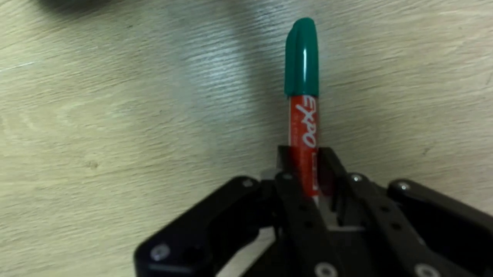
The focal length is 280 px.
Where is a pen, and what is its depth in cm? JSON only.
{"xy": [302, 48], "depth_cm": 17.2}
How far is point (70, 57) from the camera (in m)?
0.234
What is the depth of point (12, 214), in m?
0.238
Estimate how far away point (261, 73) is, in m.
0.210
